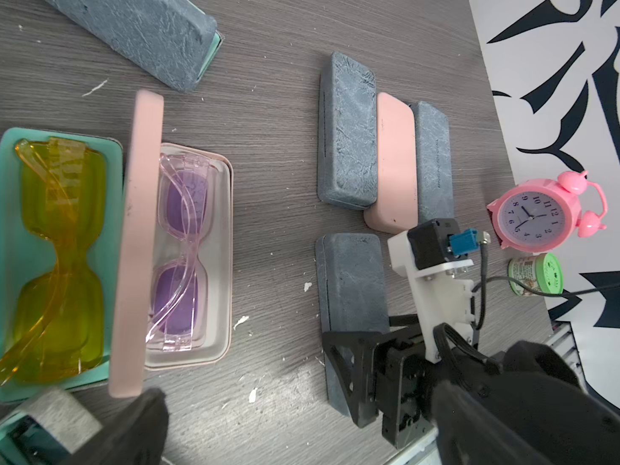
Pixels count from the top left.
**How wide is the green tin where the fingers would close on it?
(a) 4.0 cm (b) 7.9 cm**
(b) 7.9 cm

**between the open pink case and the green tin which is further from camera
(a) the green tin (b) the open pink case**
(a) the green tin

